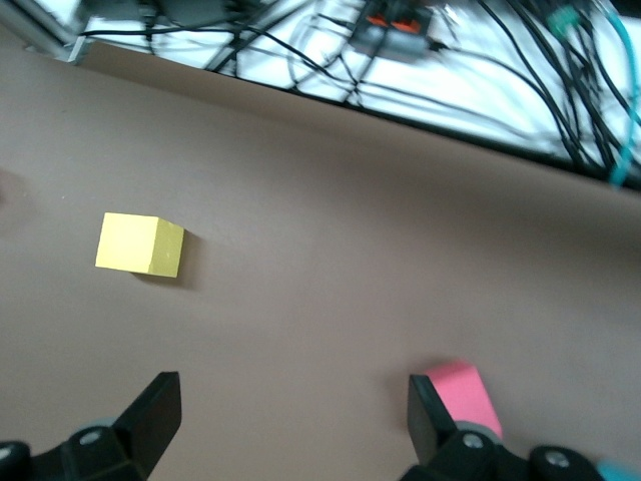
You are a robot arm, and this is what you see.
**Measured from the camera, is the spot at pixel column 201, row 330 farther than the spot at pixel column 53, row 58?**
no

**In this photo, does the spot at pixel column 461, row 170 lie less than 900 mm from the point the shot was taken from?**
yes

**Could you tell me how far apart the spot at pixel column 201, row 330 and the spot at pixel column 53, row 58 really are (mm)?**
434 mm

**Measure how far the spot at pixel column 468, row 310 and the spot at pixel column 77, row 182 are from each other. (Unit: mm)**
504 mm

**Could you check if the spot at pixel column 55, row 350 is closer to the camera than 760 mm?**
yes

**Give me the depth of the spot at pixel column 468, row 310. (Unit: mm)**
415 mm

